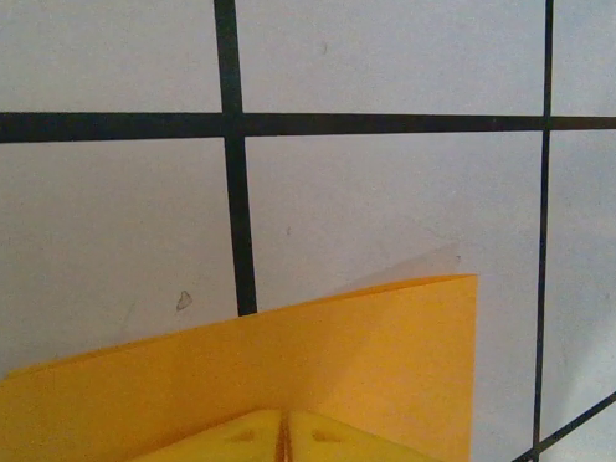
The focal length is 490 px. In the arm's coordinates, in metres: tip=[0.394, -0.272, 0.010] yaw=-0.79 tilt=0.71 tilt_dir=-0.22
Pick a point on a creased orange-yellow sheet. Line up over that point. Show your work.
Creased orange-yellow sheet: pixel (378, 359)
Spot straight below the gripper: (278, 430)
Error right in the image ≈ 0.024 m
Error up in the image ≈ 0.010 m
Image right, in the arm's axes = (cos(yaw), sin(yaw)) = (cos(-0.79), sin(-0.79)) = (0.704, -0.710)
Image up, in the arm's axes = (-sin(yaw), cos(yaw)) = (0.710, 0.704)
Move = error right × image right + error up × image up = 0.024 × (0.704, -0.710) + 0.010 × (0.710, 0.704) = (0.024, -0.010) m
Goal = tip + move = (0.394, -0.272) + (0.024, -0.010) = (0.418, -0.282) m
Length of the move = √(0.024² + (-0.010)²) = 0.026 m
Lined up before moving (within 0.02 m)? 0.026 ≥ 0.02, so no
